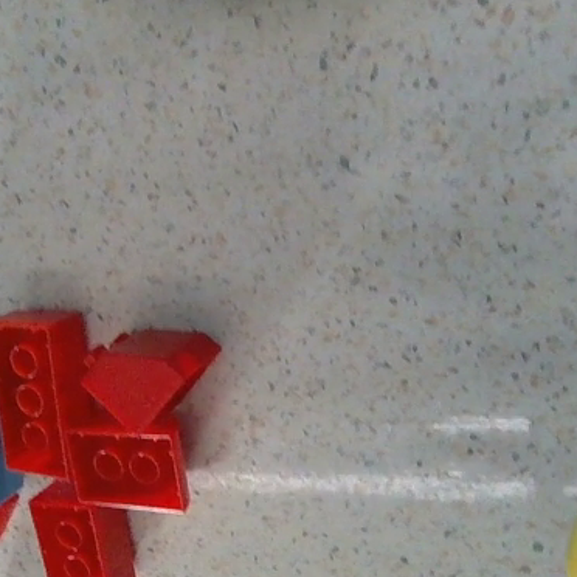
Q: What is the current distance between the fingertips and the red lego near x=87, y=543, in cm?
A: 17.9cm
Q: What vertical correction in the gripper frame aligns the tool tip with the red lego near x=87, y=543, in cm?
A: down 12.2cm
